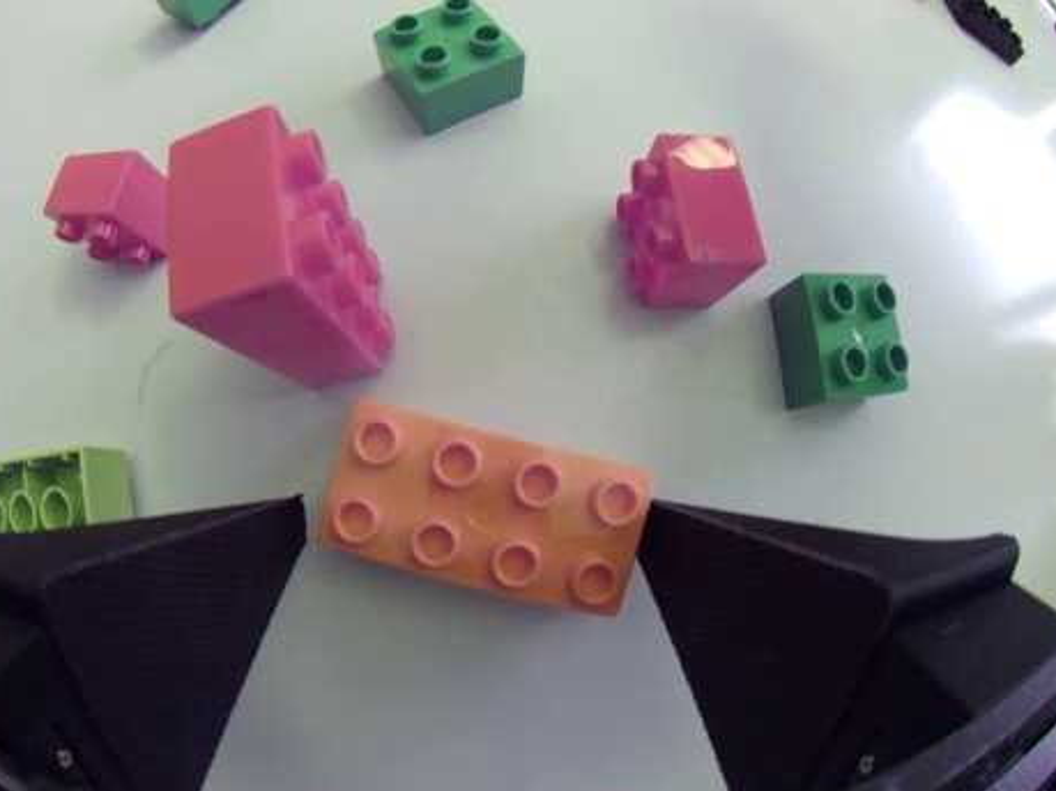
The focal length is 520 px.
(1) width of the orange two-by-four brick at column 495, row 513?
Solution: Maybe 3 cm.
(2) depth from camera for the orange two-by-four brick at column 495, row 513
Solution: Its depth is about 10 cm.
